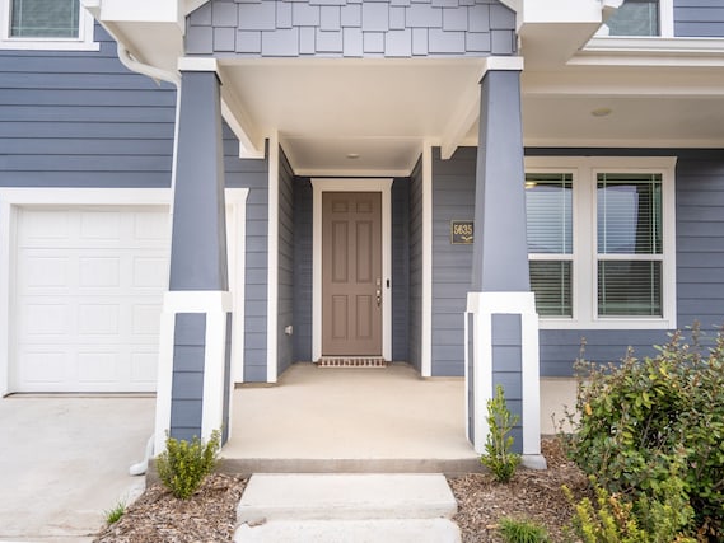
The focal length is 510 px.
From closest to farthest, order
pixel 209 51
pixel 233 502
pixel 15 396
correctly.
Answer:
pixel 233 502 → pixel 209 51 → pixel 15 396

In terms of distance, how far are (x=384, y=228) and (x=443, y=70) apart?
300 centimetres

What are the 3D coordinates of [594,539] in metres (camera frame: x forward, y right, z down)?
(1.72, 0.79, 0.91)

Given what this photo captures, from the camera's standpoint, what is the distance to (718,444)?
193 cm

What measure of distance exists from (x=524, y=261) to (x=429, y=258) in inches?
82.7

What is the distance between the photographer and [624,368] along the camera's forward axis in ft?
7.69

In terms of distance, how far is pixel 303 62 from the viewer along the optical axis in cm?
303

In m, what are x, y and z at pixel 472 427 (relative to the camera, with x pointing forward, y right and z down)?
(2.93, 0.64, 0.91)

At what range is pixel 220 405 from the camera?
9.21ft

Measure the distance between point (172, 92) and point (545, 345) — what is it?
437 cm

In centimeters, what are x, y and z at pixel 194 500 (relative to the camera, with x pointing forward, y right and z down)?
(246, -82, 111)

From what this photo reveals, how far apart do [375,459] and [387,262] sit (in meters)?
3.53

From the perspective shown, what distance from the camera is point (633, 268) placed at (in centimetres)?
504

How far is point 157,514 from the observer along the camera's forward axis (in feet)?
7.66

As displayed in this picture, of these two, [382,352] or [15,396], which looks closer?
[15,396]

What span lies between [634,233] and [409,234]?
2.37 metres

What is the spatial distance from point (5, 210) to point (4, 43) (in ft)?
5.10

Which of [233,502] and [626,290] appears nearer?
[233,502]

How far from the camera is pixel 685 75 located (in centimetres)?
342

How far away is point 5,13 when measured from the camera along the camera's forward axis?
15.5 feet

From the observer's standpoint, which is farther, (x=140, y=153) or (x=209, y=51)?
(x=140, y=153)

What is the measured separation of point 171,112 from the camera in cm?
483

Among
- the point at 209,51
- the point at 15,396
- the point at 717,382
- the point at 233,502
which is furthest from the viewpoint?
the point at 15,396
